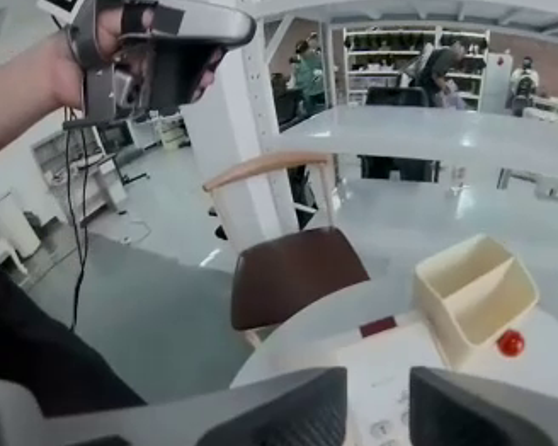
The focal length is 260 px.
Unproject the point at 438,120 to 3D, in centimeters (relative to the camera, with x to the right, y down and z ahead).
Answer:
(58.1, -41.9, 81.6)

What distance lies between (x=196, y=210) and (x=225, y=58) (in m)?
2.029

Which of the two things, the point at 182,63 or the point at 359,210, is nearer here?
the point at 182,63

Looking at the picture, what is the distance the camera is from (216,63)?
23.3 cm

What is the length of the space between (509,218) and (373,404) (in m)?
1.097

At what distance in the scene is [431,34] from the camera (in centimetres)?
343.6

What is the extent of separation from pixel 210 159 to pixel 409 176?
43.85 inches

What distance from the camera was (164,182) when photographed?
11.667 ft

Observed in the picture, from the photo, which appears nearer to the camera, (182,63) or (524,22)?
(182,63)

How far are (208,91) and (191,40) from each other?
0.645 m

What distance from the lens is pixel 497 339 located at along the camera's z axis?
0.580ft

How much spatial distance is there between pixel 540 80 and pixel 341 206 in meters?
5.529

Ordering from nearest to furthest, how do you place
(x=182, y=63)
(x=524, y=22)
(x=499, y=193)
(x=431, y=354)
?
(x=431, y=354), (x=182, y=63), (x=524, y=22), (x=499, y=193)

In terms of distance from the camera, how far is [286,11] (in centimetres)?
62.2

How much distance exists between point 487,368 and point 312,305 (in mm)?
250

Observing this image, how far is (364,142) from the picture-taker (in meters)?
0.725

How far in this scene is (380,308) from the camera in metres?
0.316

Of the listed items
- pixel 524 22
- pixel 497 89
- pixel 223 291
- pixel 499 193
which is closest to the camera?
pixel 524 22

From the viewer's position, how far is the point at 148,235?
7.960 feet

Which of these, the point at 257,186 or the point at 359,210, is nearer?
the point at 257,186

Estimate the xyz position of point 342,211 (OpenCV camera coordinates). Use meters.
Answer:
(0.288, -0.053, 1.155)

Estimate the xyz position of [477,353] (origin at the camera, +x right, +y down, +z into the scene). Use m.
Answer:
(0.177, 0.126, 0.171)

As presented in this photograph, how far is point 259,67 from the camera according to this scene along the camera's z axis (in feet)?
2.494
